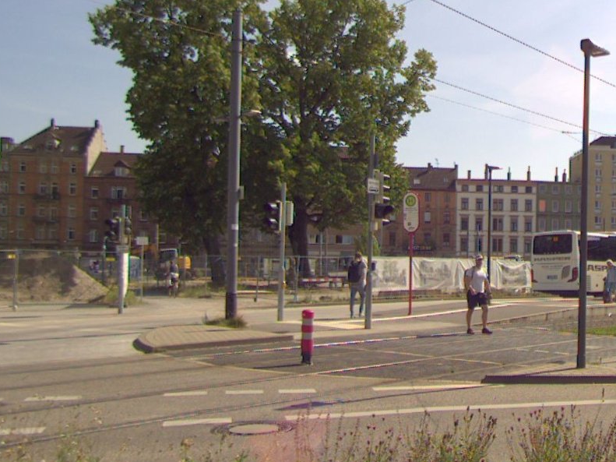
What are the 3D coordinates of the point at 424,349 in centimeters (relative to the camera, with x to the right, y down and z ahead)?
(203, 200, 1327)

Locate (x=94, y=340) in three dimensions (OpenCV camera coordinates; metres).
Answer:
(-3.76, 1.92, 14.90)

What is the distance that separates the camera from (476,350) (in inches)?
507

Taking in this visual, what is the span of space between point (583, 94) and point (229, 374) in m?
6.26

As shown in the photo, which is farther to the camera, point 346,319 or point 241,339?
point 346,319

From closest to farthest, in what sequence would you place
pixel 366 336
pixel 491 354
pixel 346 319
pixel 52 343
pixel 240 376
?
pixel 240 376 → pixel 491 354 → pixel 52 343 → pixel 366 336 → pixel 346 319

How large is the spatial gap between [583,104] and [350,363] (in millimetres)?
5046

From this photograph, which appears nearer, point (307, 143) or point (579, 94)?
point (579, 94)

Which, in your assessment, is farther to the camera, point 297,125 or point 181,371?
point 297,125

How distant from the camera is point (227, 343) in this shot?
1435cm

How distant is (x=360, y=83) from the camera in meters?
53.2

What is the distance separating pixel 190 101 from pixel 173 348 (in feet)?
107

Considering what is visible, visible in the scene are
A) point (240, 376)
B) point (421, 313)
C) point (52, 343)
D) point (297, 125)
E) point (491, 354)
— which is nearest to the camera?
point (240, 376)

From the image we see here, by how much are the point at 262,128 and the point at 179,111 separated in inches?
230

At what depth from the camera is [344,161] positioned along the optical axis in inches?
2022

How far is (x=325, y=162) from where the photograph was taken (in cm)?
5056

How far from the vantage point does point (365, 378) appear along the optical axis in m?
10.0

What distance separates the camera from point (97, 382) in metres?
10.1

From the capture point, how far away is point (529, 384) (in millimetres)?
9204

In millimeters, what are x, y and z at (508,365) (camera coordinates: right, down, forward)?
(2784, 1812, 10361)

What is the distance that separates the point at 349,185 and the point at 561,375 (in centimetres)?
4069

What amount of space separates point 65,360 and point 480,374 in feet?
20.2

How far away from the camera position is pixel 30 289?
37.0m
